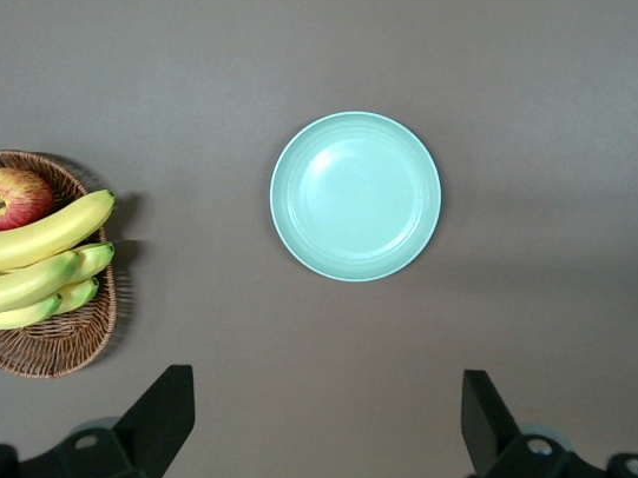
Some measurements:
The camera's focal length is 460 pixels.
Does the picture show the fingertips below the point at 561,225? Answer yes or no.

Yes.

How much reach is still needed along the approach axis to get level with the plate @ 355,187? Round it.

39 centimeters.

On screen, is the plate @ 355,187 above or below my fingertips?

Above.

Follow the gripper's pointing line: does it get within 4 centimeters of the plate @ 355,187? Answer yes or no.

no

